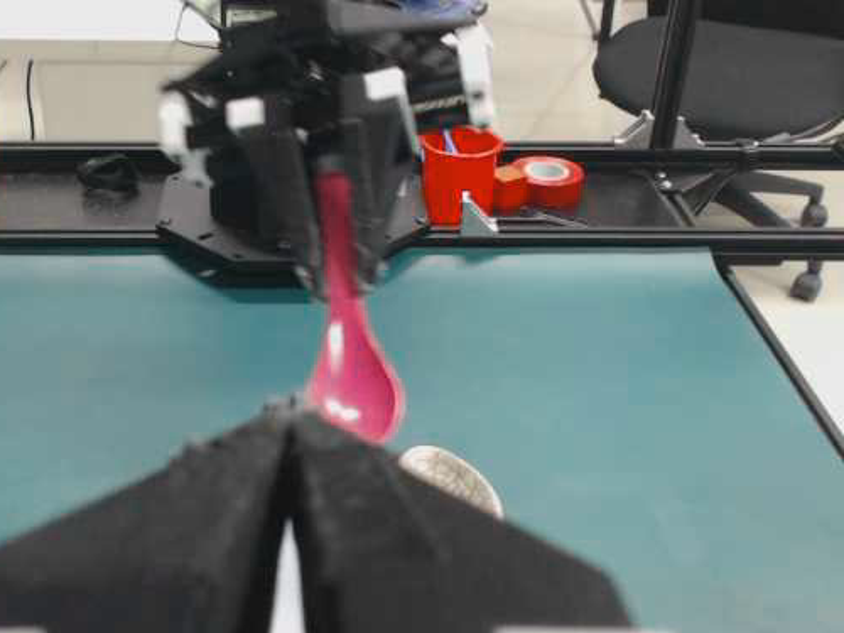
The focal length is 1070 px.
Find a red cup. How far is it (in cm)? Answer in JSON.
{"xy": [459, 169], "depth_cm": 85.2}
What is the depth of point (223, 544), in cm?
7.2
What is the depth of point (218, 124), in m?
0.429
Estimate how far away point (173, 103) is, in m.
0.437
